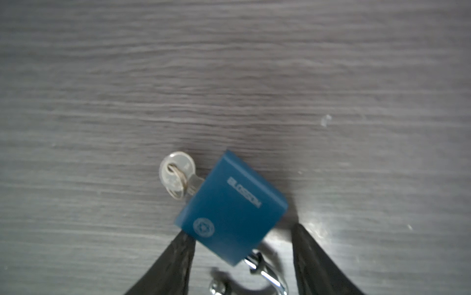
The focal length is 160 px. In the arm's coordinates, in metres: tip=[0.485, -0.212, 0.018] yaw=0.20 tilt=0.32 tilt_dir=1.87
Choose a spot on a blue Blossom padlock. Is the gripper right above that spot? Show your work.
Blue Blossom padlock: at (229, 204)
Spot straight below the gripper: (240, 236)
Error right in the picture ≈ -0.005 m
Error up in the picture ≈ 0.026 m
Picture right, in the arm's axes = (cos(yaw), sin(yaw)) = (cos(0.20), sin(0.20)) = (0.980, 0.199)
Picture up, in the arm's axes = (-sin(yaw), cos(yaw)) = (-0.199, 0.980)
Move = error right * picture right + error up * picture up = -0.005 * (0.980, 0.199) + 0.026 * (-0.199, 0.980) = (-0.010, 0.024) m
Target = tip + move = (0.485, -0.212) + (-0.010, 0.024) = (0.475, -0.188) m
Length of the move = sqrt((-0.010)^2 + 0.024^2) = 0.026 m
Lined up (within 0.02 m)? 0.026 >= 0.02, so no
